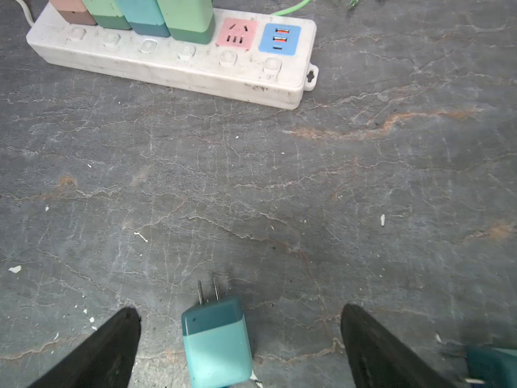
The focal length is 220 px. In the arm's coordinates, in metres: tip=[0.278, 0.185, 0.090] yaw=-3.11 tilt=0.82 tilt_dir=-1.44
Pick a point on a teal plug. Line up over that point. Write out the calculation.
Teal plug: at (217, 346)
Going straight down, the gripper lands at: (248, 298)
Offset right in the picture ≈ -0.020 m
Offset up in the picture ≈ -0.025 m
Picture right, in the arm's axes = (cos(yaw), sin(yaw)) = (cos(-3.11), sin(-3.11)) = (-1.000, -0.032)
Picture up, in the arm's axes = (-sin(yaw), cos(yaw)) = (0.032, -1.000)
Move = offset right × picture right + offset up × picture up = -0.020 × (-1.000, -0.032) + (-0.025) × (0.032, -1.000) = (0.019, 0.026) m
Target = tip + move = (0.278, 0.185) + (0.019, 0.026) = (0.297, 0.211) m
Length of the move = √(0.019² + 0.026²) = 0.032 m
Lined up before the move (within 0.02 m)? 0.032 ≥ 0.02, so no
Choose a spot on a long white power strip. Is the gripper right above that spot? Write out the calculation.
Long white power strip: at (171, 67)
Going straight down, the gripper lands at: (248, 298)
Offset right in the picture ≈ -0.069 m
Offset up in the picture ≈ 0.191 m
Picture right, in the arm's axes = (cos(yaw), sin(yaw)) = (cos(-3.11), sin(-3.11)) = (-1.000, -0.032)
Picture up, in the arm's axes = (-sin(yaw), cos(yaw)) = (0.032, -1.000)
Move = offset right × picture right + offset up × picture up = -0.069 × (-1.000, -0.032) + 0.191 × (0.032, -1.000) = (0.075, -0.189) m
Target = tip + move = (0.278, 0.185) + (0.075, -0.189) = (0.353, -0.004) m
Length of the move = √(0.075² + (-0.189)²) = 0.203 m
Lined up (within 0.02 m)? 0.203 ≥ 0.02, so no
